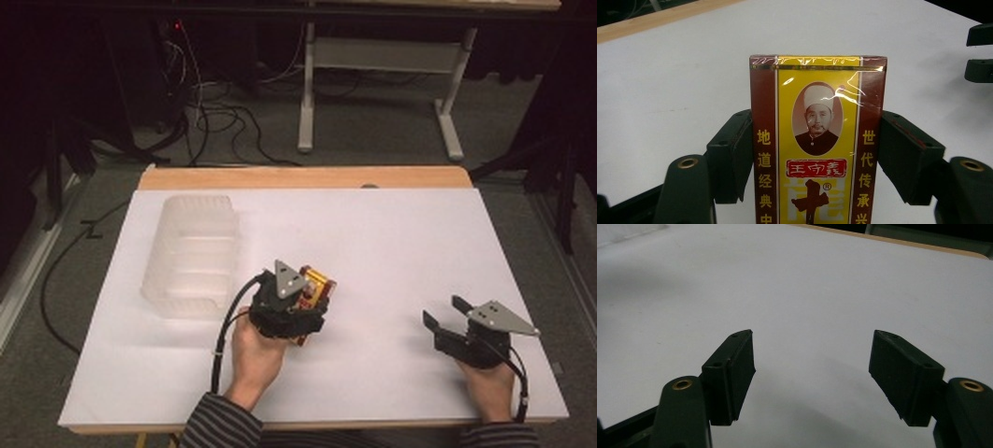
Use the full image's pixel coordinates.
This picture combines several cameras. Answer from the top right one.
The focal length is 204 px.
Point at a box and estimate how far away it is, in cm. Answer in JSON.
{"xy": [817, 140], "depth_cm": 8.5}
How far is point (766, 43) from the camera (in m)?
0.293
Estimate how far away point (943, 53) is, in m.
0.290
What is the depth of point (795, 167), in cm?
8.7
